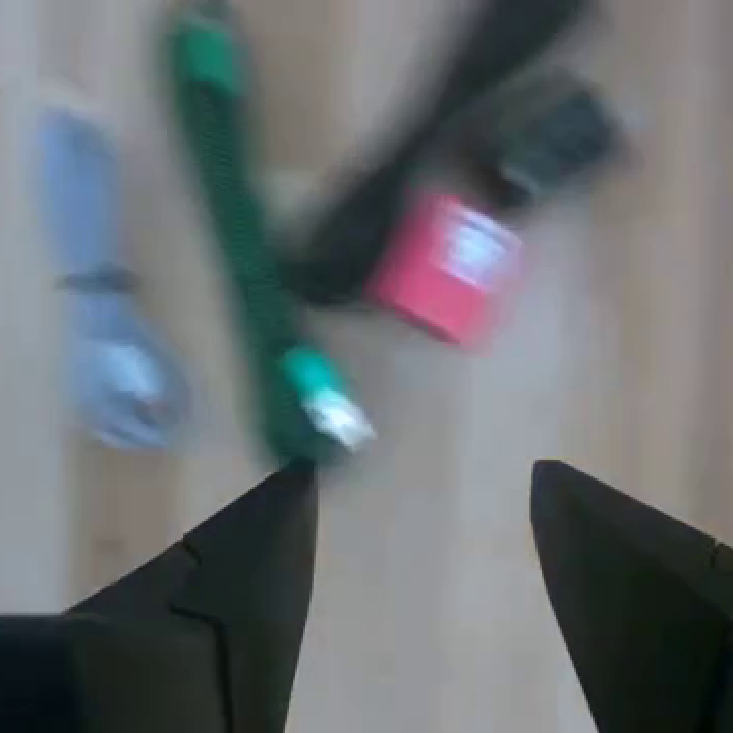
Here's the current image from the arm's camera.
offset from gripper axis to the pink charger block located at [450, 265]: 0.6 inches to the right, then 0.6 inches up
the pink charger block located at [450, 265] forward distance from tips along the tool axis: 4.1 inches
